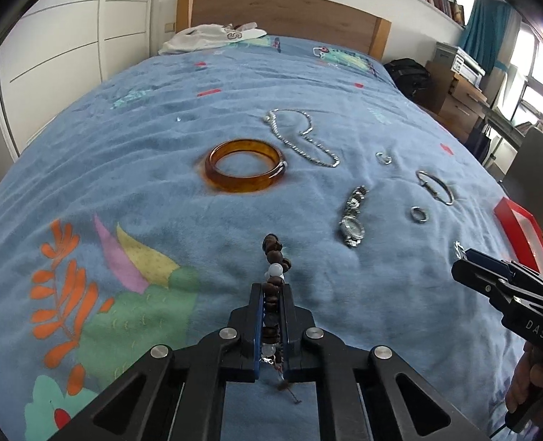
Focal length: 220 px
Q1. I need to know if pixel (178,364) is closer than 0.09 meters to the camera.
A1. yes

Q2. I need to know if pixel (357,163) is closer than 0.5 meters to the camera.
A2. yes

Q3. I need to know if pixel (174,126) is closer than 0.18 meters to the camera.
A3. no

